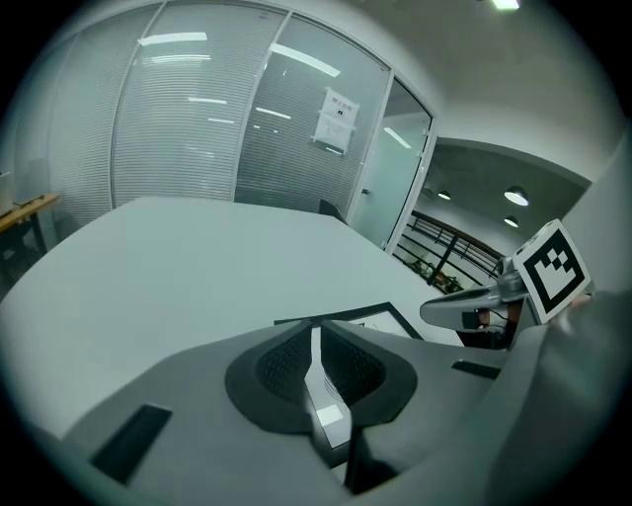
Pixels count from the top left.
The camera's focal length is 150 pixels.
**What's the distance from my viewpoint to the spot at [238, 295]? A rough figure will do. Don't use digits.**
nineteen centimetres

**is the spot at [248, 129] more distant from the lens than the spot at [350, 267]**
yes

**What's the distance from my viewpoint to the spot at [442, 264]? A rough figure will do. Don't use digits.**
one hundred sixty centimetres

